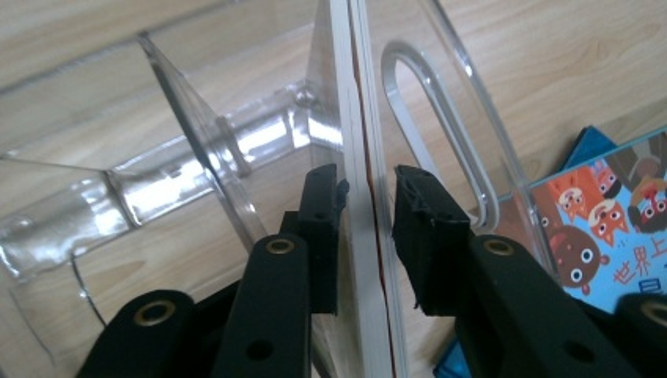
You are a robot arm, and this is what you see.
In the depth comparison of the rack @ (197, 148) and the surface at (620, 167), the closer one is the rack @ (197, 148).
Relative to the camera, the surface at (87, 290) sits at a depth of 9 inches.
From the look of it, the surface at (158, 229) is 9 inches from the camera.
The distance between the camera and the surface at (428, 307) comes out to 3 inches.
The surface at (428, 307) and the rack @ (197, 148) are 3 inches apart.
